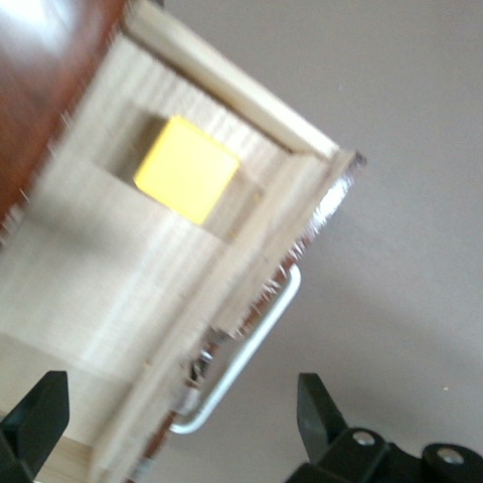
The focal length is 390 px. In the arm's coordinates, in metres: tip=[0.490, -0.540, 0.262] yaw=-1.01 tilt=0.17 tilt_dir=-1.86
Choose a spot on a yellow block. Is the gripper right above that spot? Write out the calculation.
Yellow block: at (187, 170)
Where the gripper would land: (172, 283)
Error right in the image ≈ 0.011 m
Error up in the image ≈ 0.090 m
Image right, in the arm's axes = (cos(yaw), sin(yaw)) = (cos(-1.01), sin(-1.01)) = (0.532, -0.847)
Image up, in the arm's axes = (-sin(yaw), cos(yaw)) = (0.847, 0.532)
Move = error right × image right + error up × image up = 0.011 × (0.532, -0.847) + 0.090 × (0.847, 0.532) = (0.082, 0.039) m
Target = tip + move = (0.490, -0.540) + (0.082, 0.039) = (0.572, -0.501) m
Length of the move = √(0.082² + 0.039²) = 0.091 m
Lined up (within 0.02 m)? 0.091 ≥ 0.02, so no
